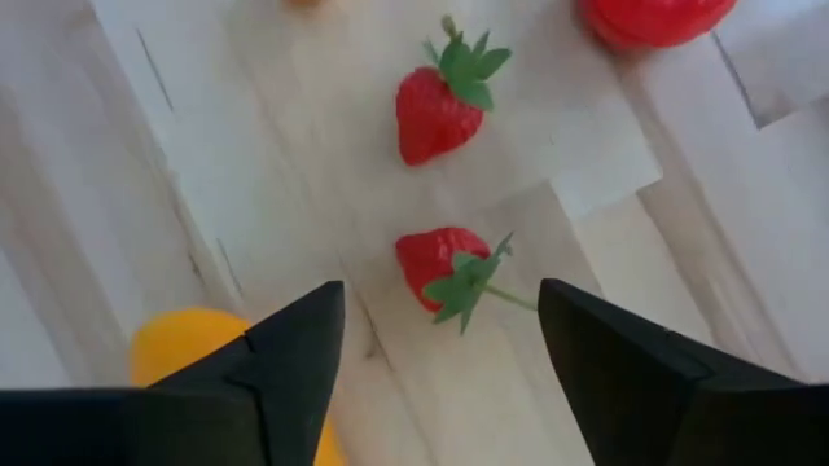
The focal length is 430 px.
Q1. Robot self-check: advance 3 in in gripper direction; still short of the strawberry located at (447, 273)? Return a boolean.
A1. false

